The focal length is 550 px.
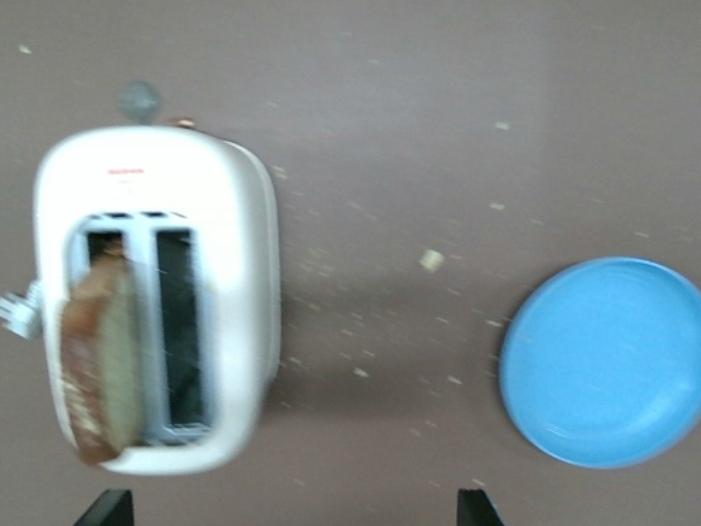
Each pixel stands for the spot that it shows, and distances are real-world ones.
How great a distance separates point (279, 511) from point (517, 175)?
39.1cm

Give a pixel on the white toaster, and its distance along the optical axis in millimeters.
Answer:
(235, 231), 337 millimeters

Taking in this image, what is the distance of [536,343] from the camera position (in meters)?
0.514

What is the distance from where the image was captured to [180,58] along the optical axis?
47.1 centimetres

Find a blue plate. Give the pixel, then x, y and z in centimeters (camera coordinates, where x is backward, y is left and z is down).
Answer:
(611, 359), at (-52.2, -24.7, 9.2)

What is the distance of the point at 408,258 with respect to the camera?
50.3 centimetres

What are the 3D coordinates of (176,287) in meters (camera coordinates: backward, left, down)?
(-0.352, 0.113, 0.016)

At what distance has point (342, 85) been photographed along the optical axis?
0.481 m

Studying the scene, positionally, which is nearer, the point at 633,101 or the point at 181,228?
the point at 181,228

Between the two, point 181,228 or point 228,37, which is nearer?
point 181,228

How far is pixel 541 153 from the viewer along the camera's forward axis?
499 mm

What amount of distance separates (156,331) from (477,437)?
33.5 cm

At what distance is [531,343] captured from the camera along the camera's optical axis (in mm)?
513

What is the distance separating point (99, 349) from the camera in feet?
0.882

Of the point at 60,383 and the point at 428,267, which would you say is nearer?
the point at 60,383

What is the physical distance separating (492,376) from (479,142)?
0.216m

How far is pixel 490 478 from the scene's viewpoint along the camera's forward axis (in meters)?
0.534

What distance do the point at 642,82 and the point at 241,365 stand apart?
422mm

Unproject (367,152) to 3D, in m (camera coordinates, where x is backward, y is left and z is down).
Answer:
(-0.489, -0.014, -0.096)
